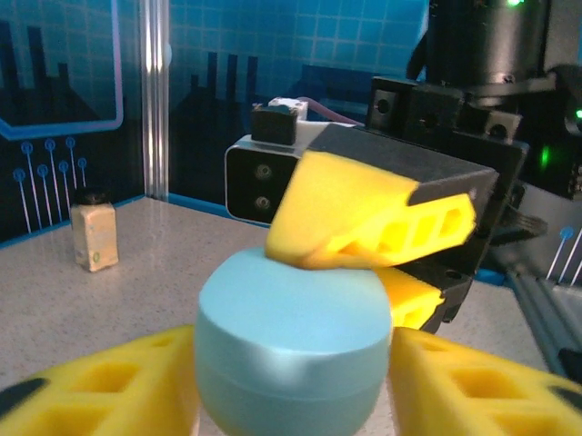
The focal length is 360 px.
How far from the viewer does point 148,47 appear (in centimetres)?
68.8

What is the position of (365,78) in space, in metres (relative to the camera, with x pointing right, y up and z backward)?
(0.127, 0.238, -0.603)

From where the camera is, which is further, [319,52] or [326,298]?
[319,52]

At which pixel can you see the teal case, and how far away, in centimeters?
(291, 349), 5.2 centimeters

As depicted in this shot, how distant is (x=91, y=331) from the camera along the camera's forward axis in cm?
36.3

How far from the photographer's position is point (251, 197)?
0.614ft

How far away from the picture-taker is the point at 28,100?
52.2cm

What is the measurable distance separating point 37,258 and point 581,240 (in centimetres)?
81.4

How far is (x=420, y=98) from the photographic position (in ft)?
0.428

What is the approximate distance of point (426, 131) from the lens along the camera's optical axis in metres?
0.132

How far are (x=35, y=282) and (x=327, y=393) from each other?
0.494m

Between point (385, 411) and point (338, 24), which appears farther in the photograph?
point (338, 24)

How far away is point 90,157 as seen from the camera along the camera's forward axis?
0.643 meters

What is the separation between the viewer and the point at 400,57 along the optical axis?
1.885 feet

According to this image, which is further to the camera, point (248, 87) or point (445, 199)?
point (248, 87)

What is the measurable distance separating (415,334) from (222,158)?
70.7 cm

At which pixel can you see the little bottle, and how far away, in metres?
(94, 236), 0.445 metres

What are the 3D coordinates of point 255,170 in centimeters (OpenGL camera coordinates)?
(-1.8, 2.4, -18.0)

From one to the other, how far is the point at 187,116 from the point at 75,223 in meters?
0.373
